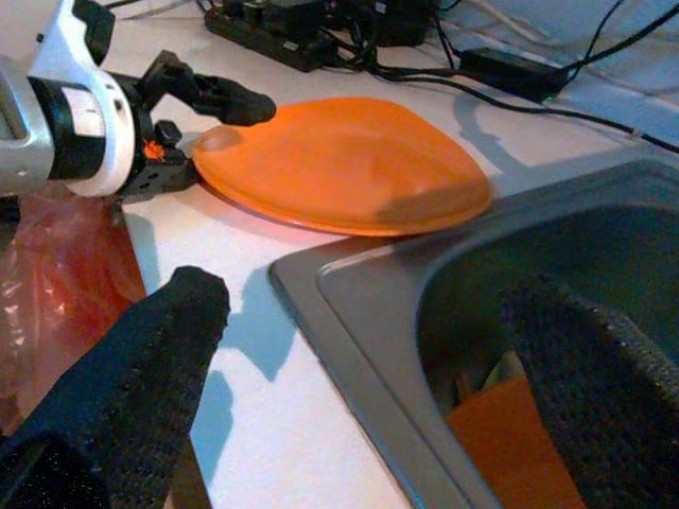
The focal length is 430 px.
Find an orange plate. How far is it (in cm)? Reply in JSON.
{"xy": [352, 164], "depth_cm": 35.8}
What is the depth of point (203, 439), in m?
0.179
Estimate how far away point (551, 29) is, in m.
0.515
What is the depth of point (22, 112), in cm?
18.7
